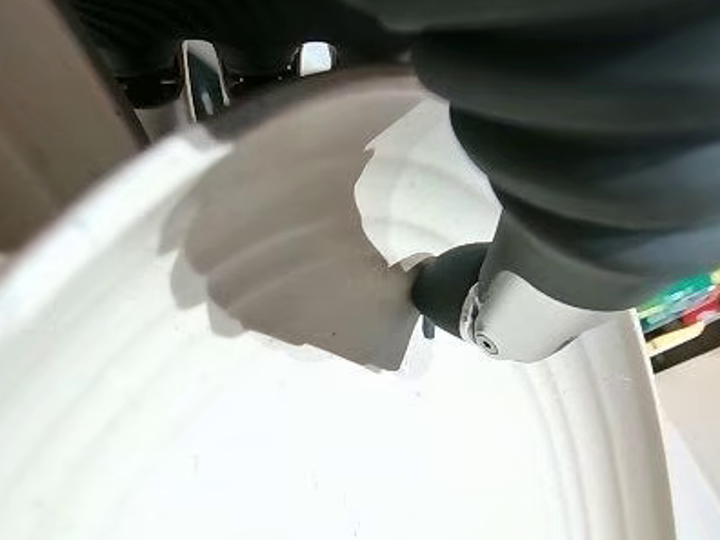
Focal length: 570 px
nearest to cam (the spot at pixel [602, 55]|the spot at pixel [277, 415]): The spot at pixel [602, 55].
the spot at pixel [277, 433] depth (from camera): 106 mm.
range the spot at pixel [275, 488] to the spot at pixel [277, 433]: 11 mm.
viewer distance to the spot at pixel [290, 539]: 106 mm.
